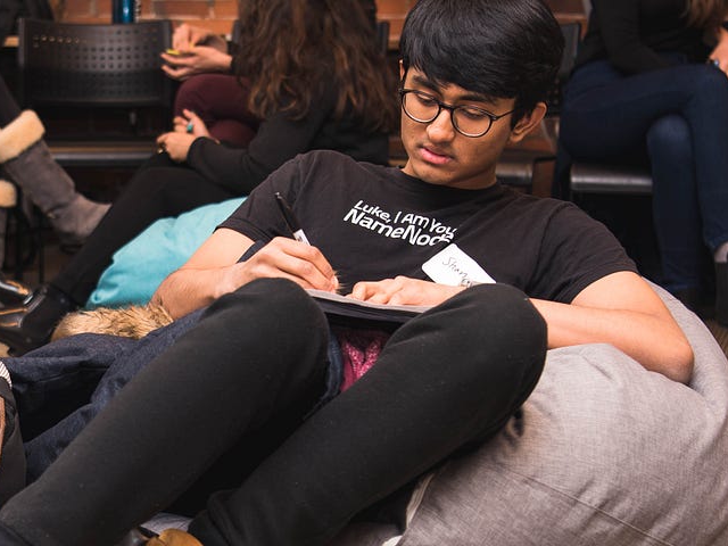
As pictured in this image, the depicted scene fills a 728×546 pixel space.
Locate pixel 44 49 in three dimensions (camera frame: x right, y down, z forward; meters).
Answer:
(-0.93, -0.66, 3.60)

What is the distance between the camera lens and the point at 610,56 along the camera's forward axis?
320 cm

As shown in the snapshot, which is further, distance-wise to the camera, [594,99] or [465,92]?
[594,99]

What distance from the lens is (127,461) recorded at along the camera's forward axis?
44.5 inches

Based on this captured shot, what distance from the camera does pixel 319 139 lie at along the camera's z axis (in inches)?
114

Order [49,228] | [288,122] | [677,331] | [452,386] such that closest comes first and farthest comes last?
[452,386] < [677,331] < [288,122] < [49,228]

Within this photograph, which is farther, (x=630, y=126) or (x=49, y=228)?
(x=49, y=228)

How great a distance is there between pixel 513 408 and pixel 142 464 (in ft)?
1.31

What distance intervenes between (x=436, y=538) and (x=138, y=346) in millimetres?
413

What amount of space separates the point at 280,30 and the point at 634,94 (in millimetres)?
866

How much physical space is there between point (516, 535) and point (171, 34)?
8.72 ft

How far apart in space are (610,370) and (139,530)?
54 cm

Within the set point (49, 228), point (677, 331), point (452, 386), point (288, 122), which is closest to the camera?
point (452, 386)

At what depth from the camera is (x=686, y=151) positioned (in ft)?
10.1

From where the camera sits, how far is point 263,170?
9.38 feet

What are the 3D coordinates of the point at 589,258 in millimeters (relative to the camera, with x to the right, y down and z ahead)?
(276, -18, 1633)

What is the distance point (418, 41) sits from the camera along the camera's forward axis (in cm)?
169

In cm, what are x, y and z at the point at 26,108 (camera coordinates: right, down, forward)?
(-102, -50, 370)

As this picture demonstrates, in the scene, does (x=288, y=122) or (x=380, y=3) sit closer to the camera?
(x=288, y=122)

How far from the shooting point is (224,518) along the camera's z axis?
124cm

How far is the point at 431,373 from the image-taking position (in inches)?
49.1

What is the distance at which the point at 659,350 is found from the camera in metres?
1.54

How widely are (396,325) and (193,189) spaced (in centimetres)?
162
